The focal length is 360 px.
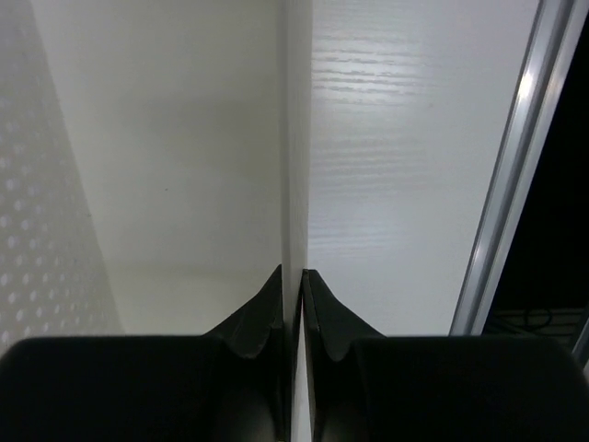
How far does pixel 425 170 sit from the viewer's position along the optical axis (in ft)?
0.717

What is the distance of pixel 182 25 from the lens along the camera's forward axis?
16.6 centimetres

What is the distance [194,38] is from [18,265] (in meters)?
0.129

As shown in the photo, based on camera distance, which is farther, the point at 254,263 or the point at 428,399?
the point at 254,263

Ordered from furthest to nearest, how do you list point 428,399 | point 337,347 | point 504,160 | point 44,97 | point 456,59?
point 504,160
point 456,59
point 44,97
point 337,347
point 428,399

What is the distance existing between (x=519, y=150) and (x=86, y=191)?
0.826 feet

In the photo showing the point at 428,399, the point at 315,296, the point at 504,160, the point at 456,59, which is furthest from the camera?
the point at 504,160

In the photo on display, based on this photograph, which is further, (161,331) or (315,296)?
(161,331)

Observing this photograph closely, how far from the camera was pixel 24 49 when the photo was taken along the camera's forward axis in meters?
0.157

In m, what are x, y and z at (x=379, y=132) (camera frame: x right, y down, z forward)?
(0.045, -0.053, 0.206)

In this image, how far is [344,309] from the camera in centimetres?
9.7

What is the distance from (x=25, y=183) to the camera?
0.159m

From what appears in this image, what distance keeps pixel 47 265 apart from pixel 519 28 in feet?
0.869

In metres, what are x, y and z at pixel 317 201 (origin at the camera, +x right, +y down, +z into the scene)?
(0.010, -0.015, 0.223)

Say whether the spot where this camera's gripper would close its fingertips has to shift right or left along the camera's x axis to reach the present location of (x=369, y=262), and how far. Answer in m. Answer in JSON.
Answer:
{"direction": "right", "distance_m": 0.049}

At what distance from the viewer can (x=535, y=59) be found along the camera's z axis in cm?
19.4

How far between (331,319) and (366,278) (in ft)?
0.550

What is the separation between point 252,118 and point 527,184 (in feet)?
0.579

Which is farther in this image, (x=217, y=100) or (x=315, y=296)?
(x=217, y=100)

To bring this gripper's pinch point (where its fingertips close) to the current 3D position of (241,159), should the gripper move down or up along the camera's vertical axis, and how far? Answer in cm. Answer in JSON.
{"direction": "up", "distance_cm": 5.7}

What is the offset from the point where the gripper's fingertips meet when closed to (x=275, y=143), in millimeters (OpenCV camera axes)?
(-11, -65, 43)

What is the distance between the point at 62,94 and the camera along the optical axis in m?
0.174

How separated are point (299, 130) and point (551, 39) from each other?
14.2 centimetres

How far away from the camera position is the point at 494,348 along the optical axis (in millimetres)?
33

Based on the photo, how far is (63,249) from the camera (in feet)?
0.599

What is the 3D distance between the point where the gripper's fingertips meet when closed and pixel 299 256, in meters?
0.080

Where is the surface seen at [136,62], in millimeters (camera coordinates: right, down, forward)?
(-79, -78, 171)
